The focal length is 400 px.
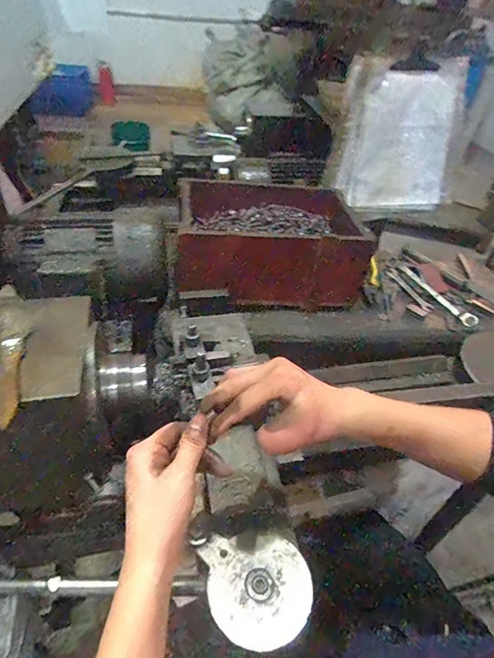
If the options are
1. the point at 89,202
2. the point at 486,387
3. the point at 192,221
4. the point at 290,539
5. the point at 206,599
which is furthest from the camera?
the point at 192,221

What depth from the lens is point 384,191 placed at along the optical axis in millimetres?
989

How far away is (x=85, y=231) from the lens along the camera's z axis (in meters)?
0.688

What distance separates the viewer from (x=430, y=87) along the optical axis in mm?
836

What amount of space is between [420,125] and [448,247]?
0.996 ft

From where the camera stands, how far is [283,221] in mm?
795

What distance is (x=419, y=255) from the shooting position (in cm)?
96.2

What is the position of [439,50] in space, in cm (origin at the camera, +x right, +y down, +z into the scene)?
(32.9, -47.8, 68.6)

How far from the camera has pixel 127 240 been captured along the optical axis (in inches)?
27.51

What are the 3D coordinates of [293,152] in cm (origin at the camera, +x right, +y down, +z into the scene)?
(11.9, -45.1, 102.0)

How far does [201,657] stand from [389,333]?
24.22 inches

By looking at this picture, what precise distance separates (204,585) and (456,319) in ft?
2.215

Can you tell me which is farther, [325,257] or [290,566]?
[325,257]

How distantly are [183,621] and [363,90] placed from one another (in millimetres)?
931

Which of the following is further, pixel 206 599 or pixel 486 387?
pixel 486 387

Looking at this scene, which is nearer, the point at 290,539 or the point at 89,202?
the point at 290,539

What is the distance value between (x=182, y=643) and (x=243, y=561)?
8.6 centimetres

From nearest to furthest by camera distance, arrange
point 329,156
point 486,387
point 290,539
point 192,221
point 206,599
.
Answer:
point 206,599 → point 290,539 → point 486,387 → point 192,221 → point 329,156

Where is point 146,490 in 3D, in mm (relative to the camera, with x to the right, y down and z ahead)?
(-77, 123, 304)

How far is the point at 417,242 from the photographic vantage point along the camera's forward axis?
0.987 m

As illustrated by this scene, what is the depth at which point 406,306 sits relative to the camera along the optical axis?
0.830 metres

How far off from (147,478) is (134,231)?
502 millimetres

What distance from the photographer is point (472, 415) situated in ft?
1.239
